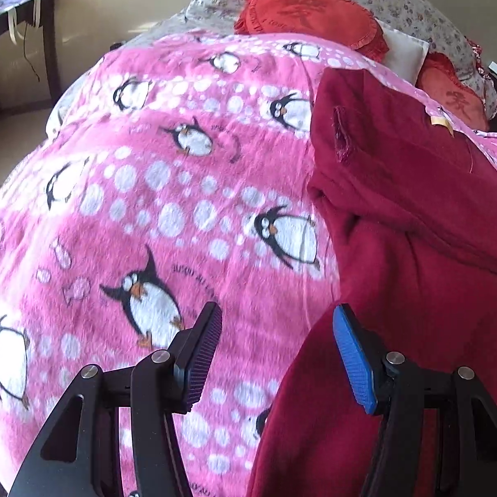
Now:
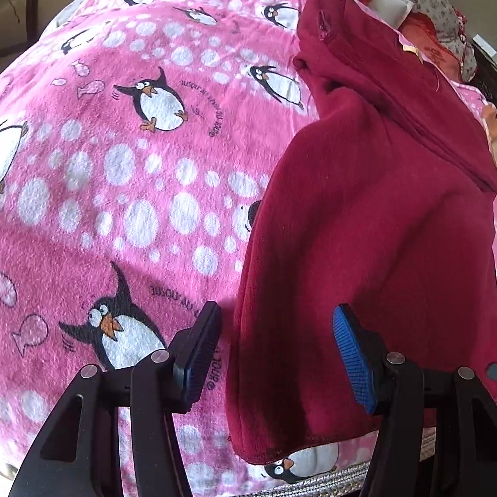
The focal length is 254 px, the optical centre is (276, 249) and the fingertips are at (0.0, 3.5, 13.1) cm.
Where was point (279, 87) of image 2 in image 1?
[290, 242]
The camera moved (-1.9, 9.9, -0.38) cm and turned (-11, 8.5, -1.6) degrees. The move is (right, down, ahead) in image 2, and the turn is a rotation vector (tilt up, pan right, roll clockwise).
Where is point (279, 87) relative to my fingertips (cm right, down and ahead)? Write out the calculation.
Match in image 1: (290, 242)
Lens distortion: too large to triangulate
Depth by eye ≈ 18.8 cm
Right of the camera ≈ 0.3 cm
Down from the camera ≈ -14.0 cm
From the fingertips = (right, down, depth) − fingertips = (0.3, -14.0, 18.8) − (0.0, 3.5, 13.1) = (0.3, -17.5, 5.7) cm
Between the fingers? no
